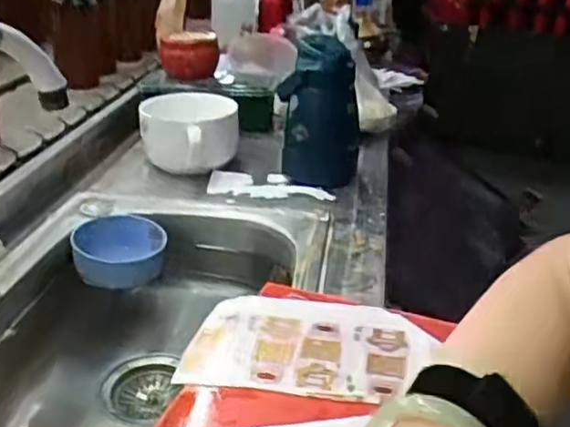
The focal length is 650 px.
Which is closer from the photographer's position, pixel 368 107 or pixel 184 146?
pixel 184 146

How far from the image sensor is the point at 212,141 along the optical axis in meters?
1.005

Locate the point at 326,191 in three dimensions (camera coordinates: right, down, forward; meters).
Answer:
(0.059, -0.032, 0.941)

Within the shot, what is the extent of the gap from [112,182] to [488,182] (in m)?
2.185

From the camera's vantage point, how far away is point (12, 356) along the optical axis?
733 mm

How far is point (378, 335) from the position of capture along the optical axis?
23.75 inches

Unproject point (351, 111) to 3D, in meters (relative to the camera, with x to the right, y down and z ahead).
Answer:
(0.096, -0.148, 0.943)

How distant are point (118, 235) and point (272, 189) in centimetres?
22.1

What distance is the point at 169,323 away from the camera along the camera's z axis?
0.798m

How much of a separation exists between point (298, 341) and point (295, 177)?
408 mm

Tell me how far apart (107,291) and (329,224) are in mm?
285

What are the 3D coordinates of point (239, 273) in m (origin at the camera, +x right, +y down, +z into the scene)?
(-0.061, 0.081, 0.882)

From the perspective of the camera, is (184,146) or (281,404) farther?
(184,146)

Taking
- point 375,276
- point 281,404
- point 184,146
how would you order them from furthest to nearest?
point 184,146
point 375,276
point 281,404

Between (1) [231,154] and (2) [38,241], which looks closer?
(2) [38,241]

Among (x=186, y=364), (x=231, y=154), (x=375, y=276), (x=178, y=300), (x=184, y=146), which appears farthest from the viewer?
(x=231, y=154)

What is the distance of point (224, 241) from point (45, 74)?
371 mm

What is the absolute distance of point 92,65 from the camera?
1307 millimetres

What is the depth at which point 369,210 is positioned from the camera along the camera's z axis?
0.878m

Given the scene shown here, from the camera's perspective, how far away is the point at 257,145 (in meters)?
1.092

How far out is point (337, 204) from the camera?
0.906 metres

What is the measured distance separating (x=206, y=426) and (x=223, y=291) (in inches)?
13.31

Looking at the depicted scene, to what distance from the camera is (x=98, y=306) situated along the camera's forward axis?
30.80 inches
